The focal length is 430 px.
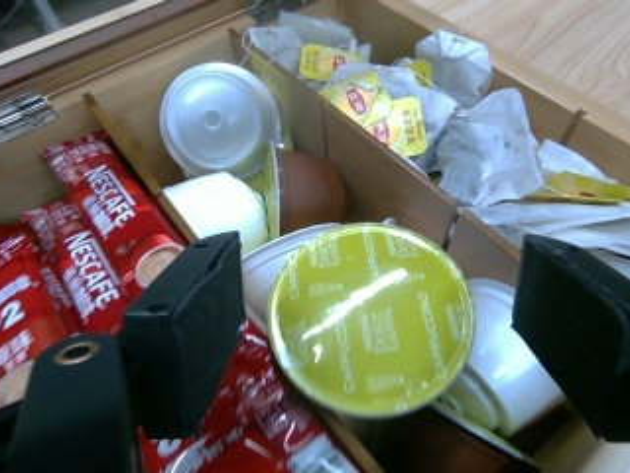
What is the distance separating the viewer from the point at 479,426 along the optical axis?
11.6cm

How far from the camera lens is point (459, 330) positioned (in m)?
0.103

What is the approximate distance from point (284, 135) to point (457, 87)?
0.079 metres

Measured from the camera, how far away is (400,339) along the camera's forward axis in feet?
0.336

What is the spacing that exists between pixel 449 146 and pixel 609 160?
5.8 cm

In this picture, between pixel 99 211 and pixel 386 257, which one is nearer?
pixel 386 257

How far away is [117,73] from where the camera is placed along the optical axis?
0.613ft

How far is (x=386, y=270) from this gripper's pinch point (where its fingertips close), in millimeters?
4

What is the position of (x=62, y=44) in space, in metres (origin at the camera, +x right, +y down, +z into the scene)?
(-0.098, -0.075, 0.171)

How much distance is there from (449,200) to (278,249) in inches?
2.29

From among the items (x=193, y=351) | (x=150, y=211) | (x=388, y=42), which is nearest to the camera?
(x=193, y=351)

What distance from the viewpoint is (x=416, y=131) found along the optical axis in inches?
7.01

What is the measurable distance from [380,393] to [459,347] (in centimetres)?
2.2

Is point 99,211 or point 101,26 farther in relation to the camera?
point 101,26

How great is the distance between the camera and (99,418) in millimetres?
49

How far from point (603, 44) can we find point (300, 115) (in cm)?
25.6

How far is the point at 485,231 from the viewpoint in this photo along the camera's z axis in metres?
0.130

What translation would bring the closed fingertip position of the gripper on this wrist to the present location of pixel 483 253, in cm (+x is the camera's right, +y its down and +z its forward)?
(3.8, -0.2, 2.2)

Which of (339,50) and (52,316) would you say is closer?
(52,316)

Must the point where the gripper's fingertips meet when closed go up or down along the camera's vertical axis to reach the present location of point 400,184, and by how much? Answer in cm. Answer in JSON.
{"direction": "up", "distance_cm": 2.6}

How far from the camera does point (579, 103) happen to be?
0.515 ft

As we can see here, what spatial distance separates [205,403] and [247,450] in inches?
1.27

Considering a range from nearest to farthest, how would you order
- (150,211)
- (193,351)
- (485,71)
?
(193,351), (150,211), (485,71)

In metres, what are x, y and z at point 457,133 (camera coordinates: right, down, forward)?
(0.059, -0.042, 0.172)

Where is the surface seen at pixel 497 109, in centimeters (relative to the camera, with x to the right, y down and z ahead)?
(7.2, -5.0, 16.5)

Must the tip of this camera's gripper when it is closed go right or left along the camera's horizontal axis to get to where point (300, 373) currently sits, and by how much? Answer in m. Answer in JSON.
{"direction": "left", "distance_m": 0.019}

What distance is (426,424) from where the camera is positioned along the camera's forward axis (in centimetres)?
11.7
